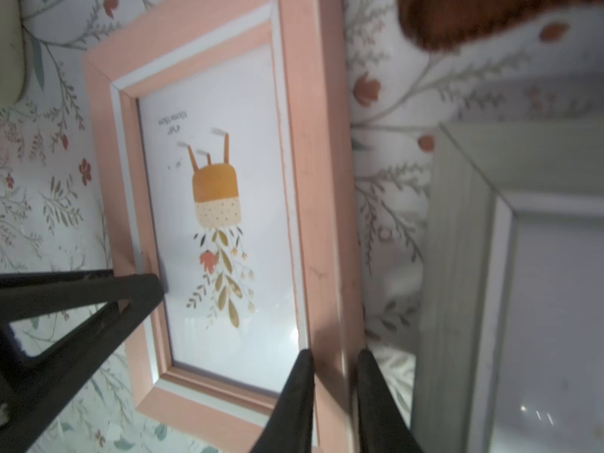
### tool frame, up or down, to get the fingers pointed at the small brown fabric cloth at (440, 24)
up

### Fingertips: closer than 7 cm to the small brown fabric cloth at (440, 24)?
no

